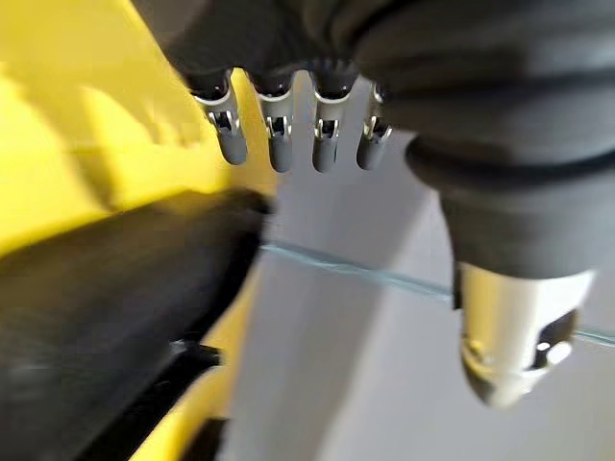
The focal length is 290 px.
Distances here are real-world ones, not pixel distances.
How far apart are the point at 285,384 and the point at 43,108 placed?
81.4 cm

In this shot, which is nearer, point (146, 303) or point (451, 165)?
point (451, 165)

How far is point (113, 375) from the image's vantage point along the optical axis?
146 millimetres

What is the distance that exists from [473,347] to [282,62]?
4.21 inches

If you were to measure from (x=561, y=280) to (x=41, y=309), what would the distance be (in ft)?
0.549

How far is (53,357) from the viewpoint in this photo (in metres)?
0.109

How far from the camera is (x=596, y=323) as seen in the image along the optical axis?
23.24 inches

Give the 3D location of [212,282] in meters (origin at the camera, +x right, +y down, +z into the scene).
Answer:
(-0.084, 0.037, 0.238)

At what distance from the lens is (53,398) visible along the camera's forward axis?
11.2 cm

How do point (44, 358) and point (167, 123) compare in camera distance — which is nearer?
point (44, 358)

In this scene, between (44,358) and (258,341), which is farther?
(258,341)

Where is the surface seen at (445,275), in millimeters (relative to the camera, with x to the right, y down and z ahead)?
(316, 90, 691)

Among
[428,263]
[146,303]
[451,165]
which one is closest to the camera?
[451,165]

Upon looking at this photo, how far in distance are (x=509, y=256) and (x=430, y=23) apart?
2.17 inches

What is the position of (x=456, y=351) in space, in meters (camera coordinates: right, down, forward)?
(0.363, 0.290, 0.728)

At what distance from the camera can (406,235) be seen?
0.671 metres

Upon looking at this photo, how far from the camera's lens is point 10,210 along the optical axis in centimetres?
10.7

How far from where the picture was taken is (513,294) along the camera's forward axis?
7.8cm

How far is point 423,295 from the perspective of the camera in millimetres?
699

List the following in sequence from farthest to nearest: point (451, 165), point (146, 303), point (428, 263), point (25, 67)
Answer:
point (428, 263), point (146, 303), point (25, 67), point (451, 165)

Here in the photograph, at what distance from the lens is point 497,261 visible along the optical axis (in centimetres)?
7.4

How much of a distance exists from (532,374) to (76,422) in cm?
18.8

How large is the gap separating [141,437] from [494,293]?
18.9 centimetres
